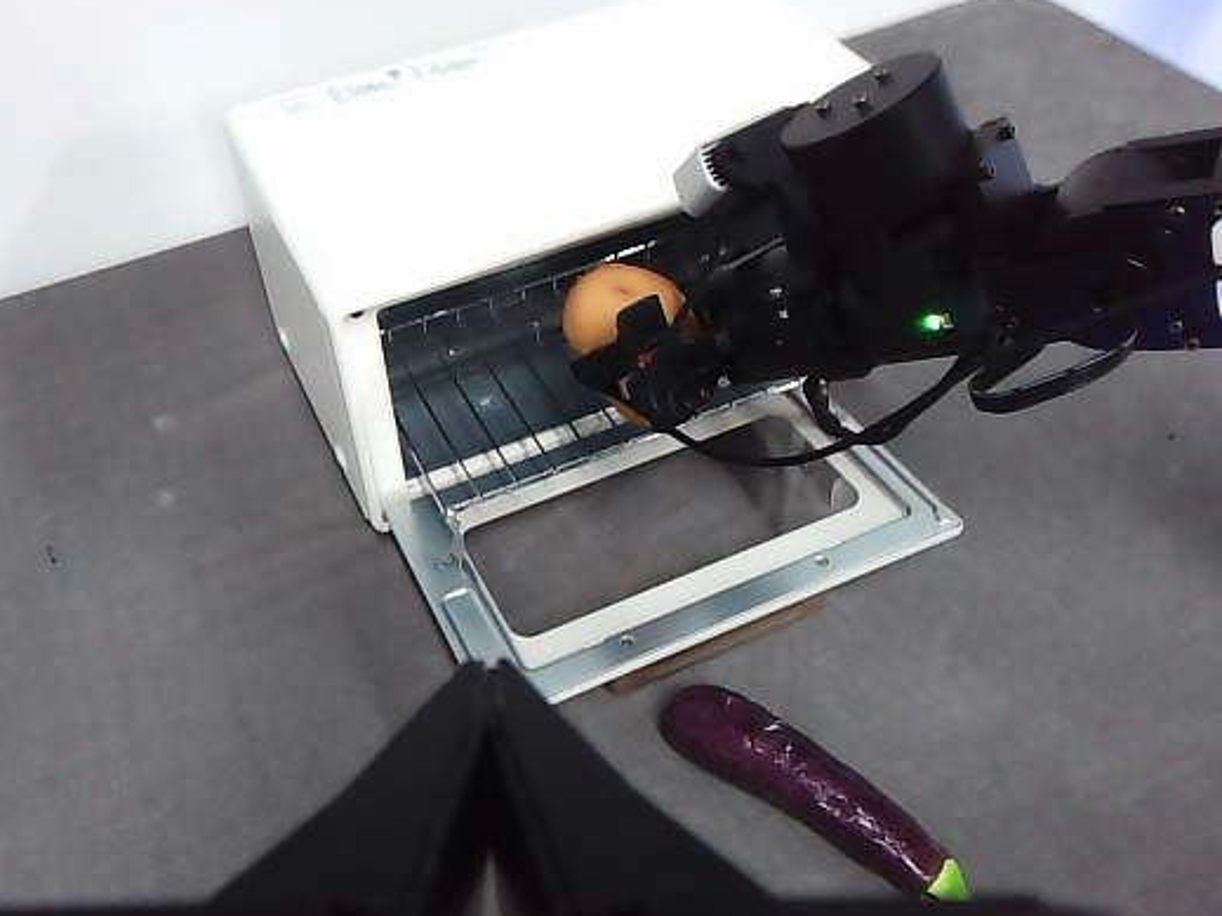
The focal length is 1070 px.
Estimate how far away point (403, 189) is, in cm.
56.2
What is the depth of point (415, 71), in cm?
63.5
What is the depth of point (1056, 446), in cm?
69.3
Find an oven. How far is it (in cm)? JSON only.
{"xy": [424, 147], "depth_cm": 58.6}
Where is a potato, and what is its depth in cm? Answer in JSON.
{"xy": [601, 302], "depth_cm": 53.8}
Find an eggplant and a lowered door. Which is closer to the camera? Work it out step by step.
Eggplant: at (811, 782), depth ≈ 51.8 cm
Lowered door: at (705, 594), depth ≈ 58.0 cm
Depths: 51.8 < 58.0
Closer: eggplant
